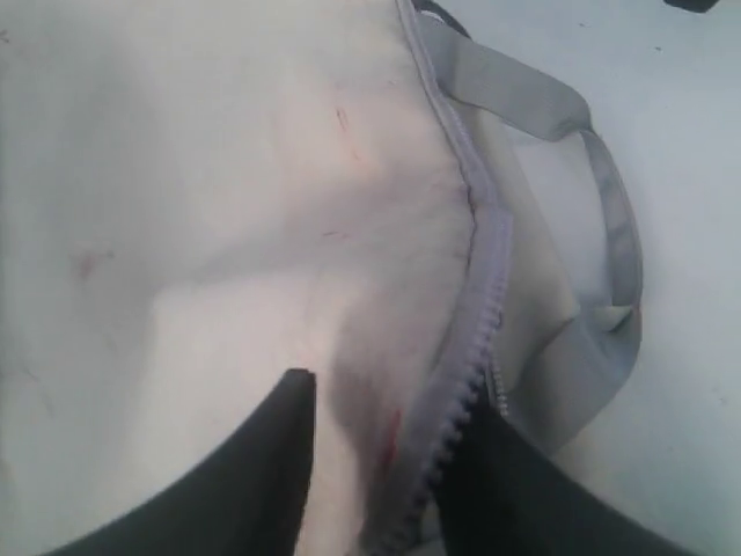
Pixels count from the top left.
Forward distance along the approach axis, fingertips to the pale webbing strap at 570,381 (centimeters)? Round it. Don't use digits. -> thirteen centimetres
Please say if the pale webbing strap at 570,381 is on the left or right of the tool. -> right
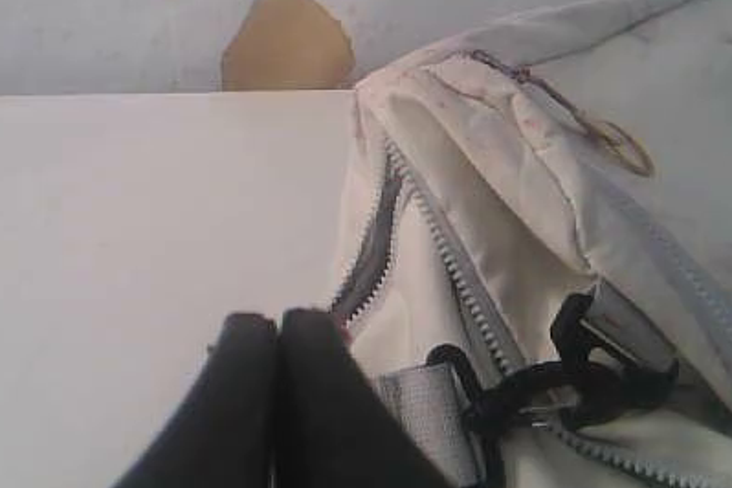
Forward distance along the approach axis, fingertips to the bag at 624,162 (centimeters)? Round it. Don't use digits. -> twenty-one centimetres
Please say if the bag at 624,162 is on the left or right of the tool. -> right
